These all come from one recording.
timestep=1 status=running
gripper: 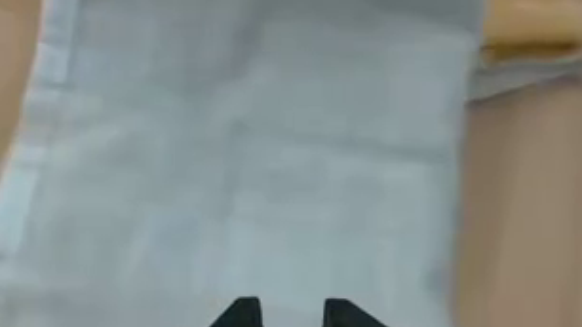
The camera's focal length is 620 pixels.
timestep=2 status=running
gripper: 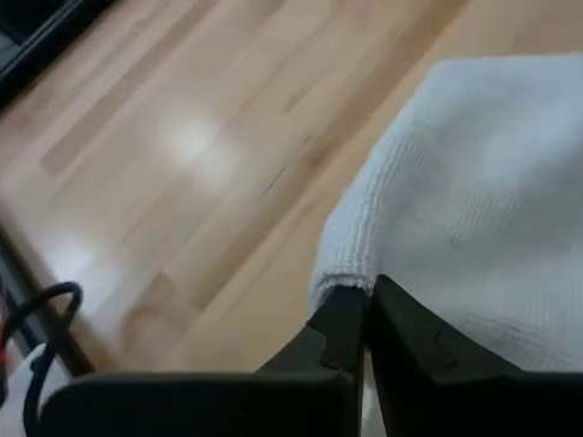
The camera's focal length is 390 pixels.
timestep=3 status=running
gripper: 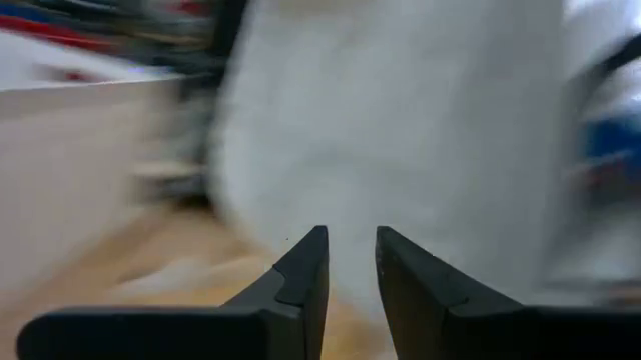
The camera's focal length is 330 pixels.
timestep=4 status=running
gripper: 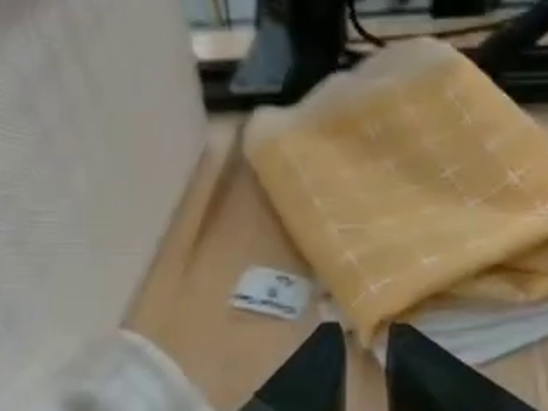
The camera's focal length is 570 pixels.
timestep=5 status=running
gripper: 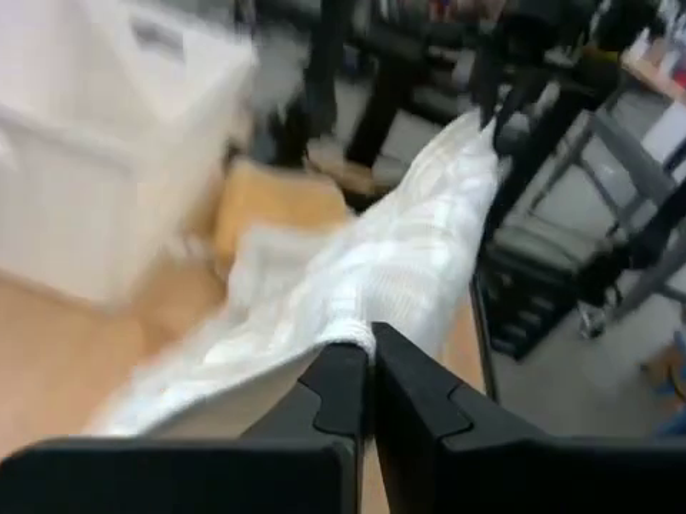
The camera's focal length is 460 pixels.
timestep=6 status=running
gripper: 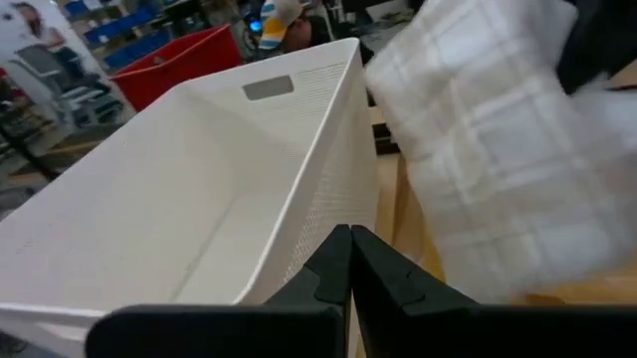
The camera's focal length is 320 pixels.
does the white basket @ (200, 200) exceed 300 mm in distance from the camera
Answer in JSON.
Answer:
{"value": true}
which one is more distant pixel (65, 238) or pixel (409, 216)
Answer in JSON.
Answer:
{"value": "pixel (409, 216)"}
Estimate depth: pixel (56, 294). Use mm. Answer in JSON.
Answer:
{"value_mm": 300}
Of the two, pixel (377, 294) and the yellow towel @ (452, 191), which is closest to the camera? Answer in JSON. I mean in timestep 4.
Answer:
{"value": "pixel (377, 294)"}
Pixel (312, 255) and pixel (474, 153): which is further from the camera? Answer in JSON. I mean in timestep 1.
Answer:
{"value": "pixel (474, 153)"}
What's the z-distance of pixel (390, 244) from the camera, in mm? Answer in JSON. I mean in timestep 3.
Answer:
{"value_mm": 90}
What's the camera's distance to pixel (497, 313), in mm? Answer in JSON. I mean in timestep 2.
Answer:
{"value_mm": 154}
